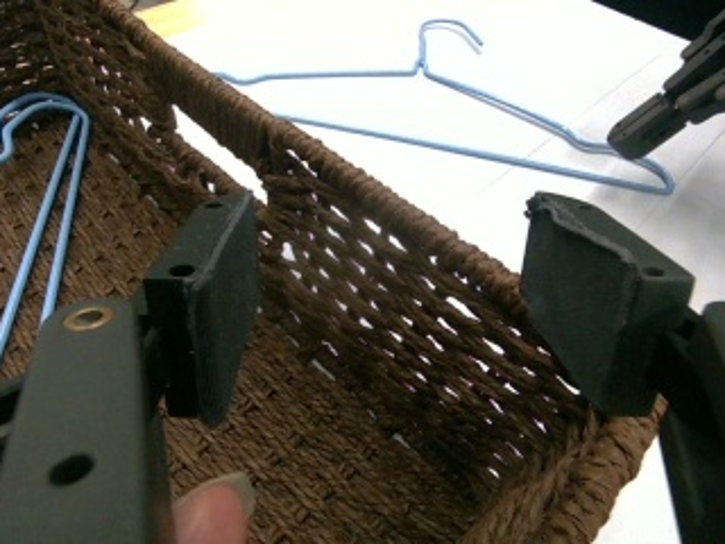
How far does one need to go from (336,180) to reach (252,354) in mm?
113

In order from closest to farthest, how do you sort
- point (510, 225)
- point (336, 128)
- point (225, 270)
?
point (225, 270) → point (510, 225) → point (336, 128)

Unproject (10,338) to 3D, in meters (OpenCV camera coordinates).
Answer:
(-0.168, 0.032, 0.232)

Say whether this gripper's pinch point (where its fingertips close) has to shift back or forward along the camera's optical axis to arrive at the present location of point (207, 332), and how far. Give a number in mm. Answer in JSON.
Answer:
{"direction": "back", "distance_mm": 28}

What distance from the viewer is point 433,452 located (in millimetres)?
211

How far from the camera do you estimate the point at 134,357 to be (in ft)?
0.219

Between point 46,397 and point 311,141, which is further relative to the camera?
point 311,141

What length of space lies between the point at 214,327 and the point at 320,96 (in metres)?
0.343

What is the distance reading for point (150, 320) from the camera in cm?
7.9

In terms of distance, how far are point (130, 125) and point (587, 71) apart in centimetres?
40.1

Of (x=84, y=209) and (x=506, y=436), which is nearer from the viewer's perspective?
(x=506, y=436)

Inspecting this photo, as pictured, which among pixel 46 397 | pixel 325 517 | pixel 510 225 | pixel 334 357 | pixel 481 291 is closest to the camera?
pixel 46 397

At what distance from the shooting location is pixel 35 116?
0.324 meters

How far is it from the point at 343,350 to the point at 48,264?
0.170m

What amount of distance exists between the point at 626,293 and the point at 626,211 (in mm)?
298

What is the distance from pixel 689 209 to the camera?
347 millimetres

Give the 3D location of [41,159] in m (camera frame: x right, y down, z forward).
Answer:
(-0.203, -0.071, 0.308)

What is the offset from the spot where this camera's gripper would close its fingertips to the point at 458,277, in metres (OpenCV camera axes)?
(0.025, 0.006, 0.040)

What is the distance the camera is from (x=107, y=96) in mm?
273

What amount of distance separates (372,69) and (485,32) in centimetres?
14.3

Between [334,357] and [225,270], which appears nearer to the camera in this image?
[225,270]

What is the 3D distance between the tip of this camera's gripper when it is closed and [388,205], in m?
0.050

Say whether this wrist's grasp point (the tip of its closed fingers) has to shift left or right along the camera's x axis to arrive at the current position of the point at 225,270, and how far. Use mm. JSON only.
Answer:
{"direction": "left", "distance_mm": 28}

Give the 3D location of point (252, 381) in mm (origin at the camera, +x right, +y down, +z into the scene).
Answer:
(-52, 52, 232)

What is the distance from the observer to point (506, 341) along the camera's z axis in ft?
0.480

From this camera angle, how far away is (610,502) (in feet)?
0.330

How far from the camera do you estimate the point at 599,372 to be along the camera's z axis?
87mm
